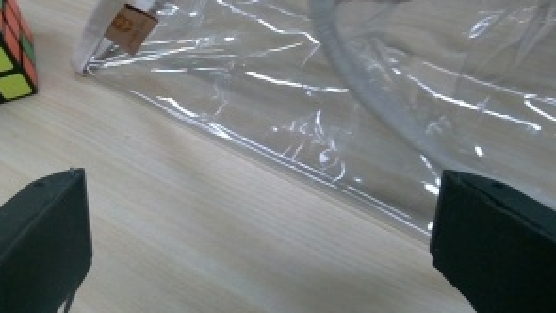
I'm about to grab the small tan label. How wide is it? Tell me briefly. Around 0.7 in, I'd say.
